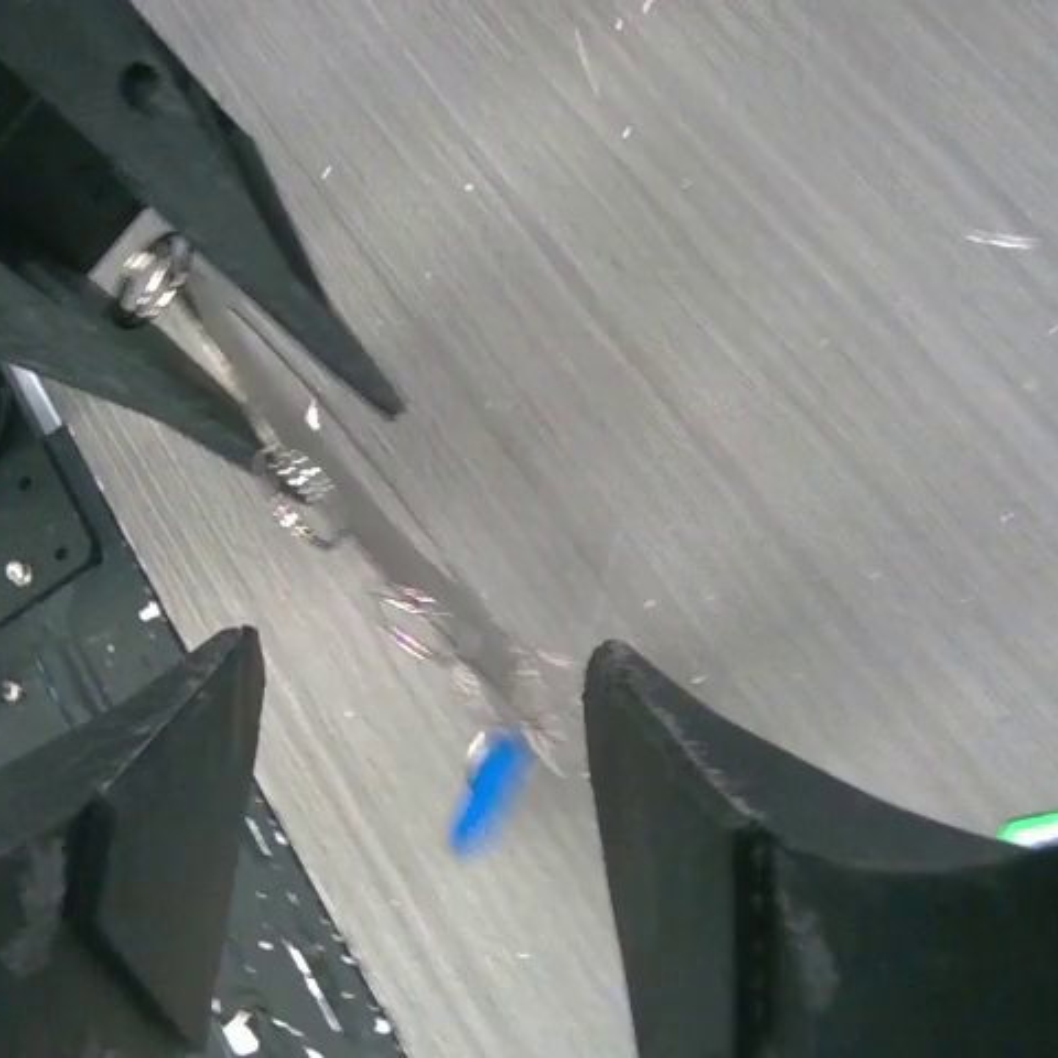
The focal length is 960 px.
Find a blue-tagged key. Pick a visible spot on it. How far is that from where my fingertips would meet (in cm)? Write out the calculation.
Where the fingertips would meet: pixel (418, 656), depth ≈ 14.9 cm
Blue-tagged key: pixel (505, 754), depth ≈ 37.7 cm
Forward = object depth - fingertip depth = 37.7 - 14.9 = 22.8 cm
Right of the fingertips ≈ 3.0 cm
Down from the fingertips ≈ 6.7 cm
Distance = sqrt(forward^2 + right^2 + down^2) = sqrt(22.8^2 + 3.0^2 + 6.7^2) = 24.0 cm
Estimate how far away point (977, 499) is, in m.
0.363
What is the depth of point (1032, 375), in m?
0.368
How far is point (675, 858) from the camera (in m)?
0.081
